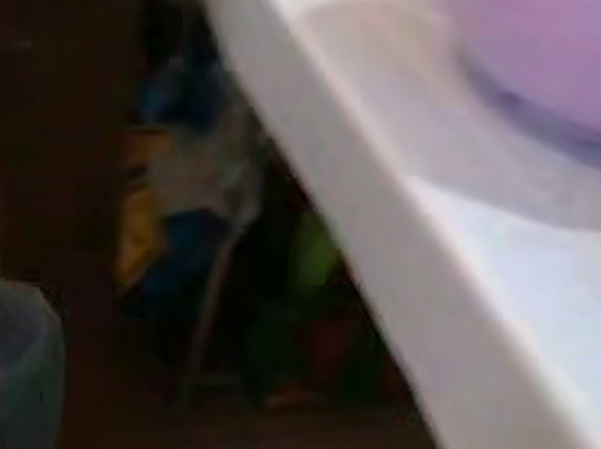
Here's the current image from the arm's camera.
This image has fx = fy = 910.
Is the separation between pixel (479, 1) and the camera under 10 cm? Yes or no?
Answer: No.
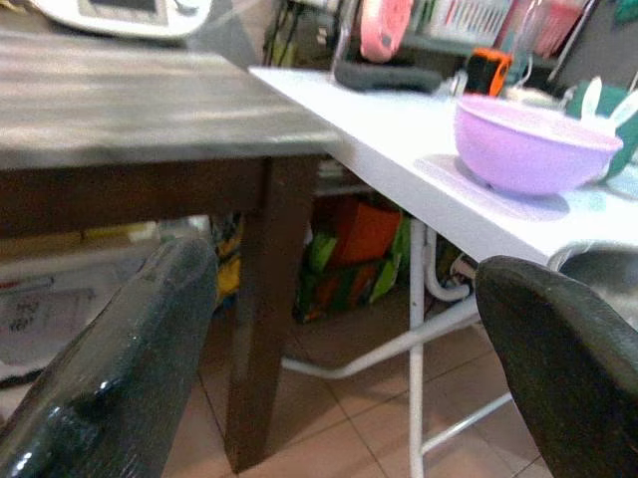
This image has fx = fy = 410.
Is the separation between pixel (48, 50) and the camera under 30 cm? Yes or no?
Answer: No.
